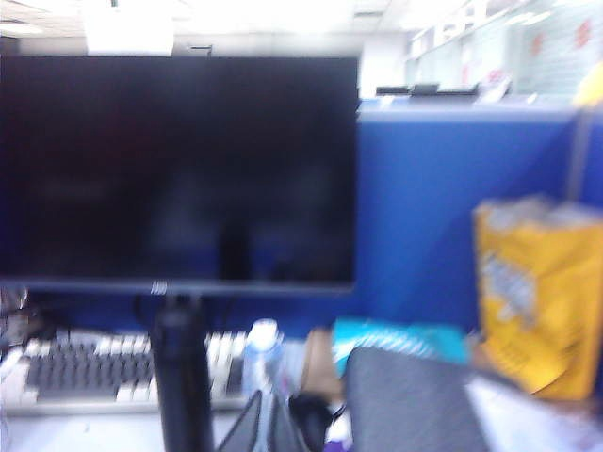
(1) Can you tell how far the bottle at pixel x=261, y=356 is from the camera?
Solution: 0.547 m.
(2) i need the depth for the surface at x=330, y=28
Solution: 4.445 m.
(3) Please report the distance between the lens and the surface at x=389, y=248.
Solution: 0.774 m.
(4) Not the pixel distance, the real one: how far is the surface at x=102, y=424 from the bottle at pixel x=261, y=356?
Solution: 0.285 m.
